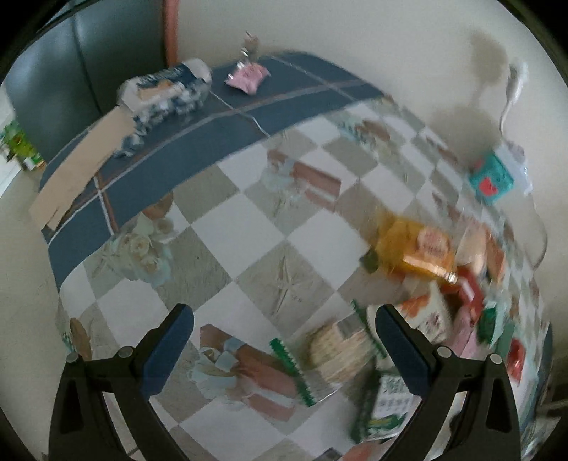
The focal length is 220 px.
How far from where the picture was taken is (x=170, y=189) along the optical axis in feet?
0.666

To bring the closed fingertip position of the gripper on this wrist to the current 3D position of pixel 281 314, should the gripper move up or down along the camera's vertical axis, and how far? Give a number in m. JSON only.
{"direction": "down", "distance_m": 0.023}

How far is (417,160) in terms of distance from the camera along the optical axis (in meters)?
0.293

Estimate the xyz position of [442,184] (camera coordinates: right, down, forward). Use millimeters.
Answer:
(267, -99, 283)

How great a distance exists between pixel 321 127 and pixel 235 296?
0.253 metres

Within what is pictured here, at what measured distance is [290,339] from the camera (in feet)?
0.545

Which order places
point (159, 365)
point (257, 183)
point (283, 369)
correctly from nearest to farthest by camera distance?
1. point (159, 365)
2. point (283, 369)
3. point (257, 183)

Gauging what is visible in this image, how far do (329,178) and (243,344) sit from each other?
7.67 inches

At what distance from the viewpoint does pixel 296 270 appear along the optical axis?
0.626ft

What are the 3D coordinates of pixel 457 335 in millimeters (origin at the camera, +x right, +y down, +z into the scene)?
(181, 96, 156)

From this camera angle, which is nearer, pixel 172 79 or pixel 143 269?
pixel 143 269

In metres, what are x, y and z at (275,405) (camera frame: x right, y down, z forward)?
(-0.006, 0.131, 0.141)

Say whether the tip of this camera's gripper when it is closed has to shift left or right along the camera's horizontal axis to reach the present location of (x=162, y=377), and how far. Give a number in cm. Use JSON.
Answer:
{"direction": "left", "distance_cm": 4.7}

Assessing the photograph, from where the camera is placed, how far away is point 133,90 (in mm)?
211

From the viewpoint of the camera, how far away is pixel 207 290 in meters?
0.172

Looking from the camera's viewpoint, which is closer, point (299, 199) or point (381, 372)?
point (381, 372)

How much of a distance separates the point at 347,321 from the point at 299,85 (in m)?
0.396

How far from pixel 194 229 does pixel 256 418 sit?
17.6cm

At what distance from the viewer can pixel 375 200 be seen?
238 mm

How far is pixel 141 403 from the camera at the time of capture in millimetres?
40

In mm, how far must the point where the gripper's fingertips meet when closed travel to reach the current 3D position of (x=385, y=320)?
63

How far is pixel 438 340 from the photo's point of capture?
15.8 cm

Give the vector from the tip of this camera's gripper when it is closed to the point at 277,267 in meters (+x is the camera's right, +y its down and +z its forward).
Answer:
(-0.005, -0.014, 0.059)

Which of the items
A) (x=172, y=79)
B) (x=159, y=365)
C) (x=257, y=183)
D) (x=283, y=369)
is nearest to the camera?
(x=159, y=365)

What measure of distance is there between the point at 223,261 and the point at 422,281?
0.210 m

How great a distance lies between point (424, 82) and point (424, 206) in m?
0.328

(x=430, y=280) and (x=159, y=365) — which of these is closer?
(x=159, y=365)
